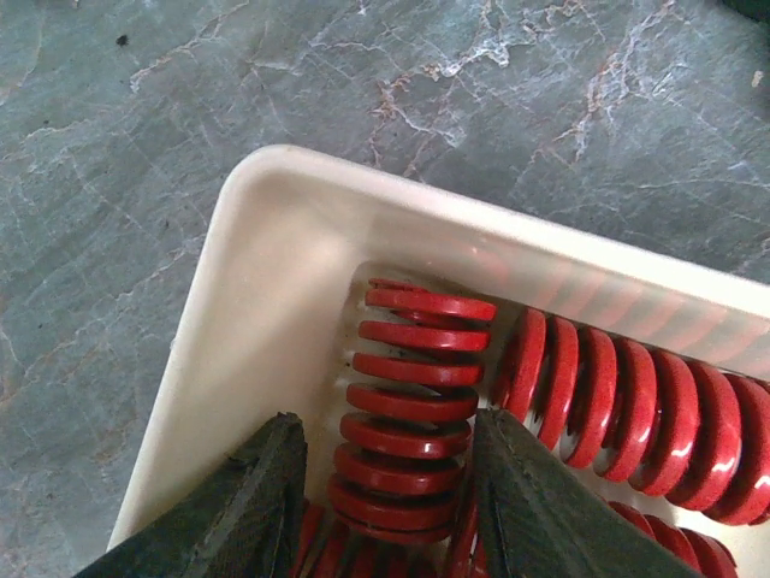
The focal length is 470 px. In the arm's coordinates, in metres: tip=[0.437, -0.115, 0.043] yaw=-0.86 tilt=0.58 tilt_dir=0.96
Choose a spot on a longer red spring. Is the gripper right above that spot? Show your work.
Longer red spring: at (667, 424)
Going straight down, the gripper lands at: (398, 456)
Error right in the image ≈ 0.053 m
Error up in the image ≈ 0.007 m
Image right, in the arm's axes = (cos(yaw), sin(yaw)) = (cos(-0.86), sin(-0.86)) = (0.652, -0.758)
Image up, in the arm's axes = (-sin(yaw), cos(yaw)) = (0.758, 0.652)
Move = error right * image right + error up * image up = 0.053 * (0.652, -0.758) + 0.007 * (0.758, 0.652) = (0.040, -0.036) m
Goal = tip + move = (0.437, -0.115) + (0.040, -0.036) = (0.477, -0.151) m
Distance to move = sqrt(0.040^2 + (-0.036)^2) = 0.054 m
Lined up (within 0.02 m)? 0.054 >= 0.02, so no
